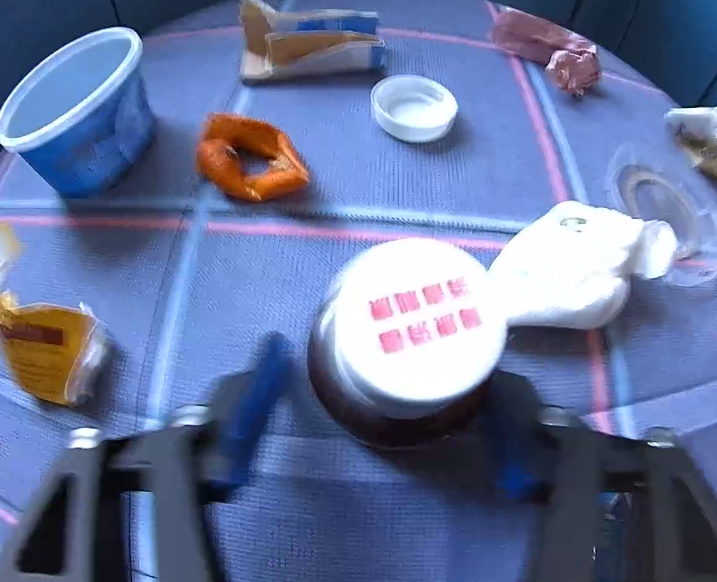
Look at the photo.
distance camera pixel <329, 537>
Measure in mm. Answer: About 104 mm
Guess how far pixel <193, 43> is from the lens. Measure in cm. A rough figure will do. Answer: About 21 cm
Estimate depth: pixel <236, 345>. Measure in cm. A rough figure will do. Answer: About 13 cm
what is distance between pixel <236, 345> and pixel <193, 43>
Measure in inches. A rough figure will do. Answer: About 9 in
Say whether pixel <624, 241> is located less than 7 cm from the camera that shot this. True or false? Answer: False
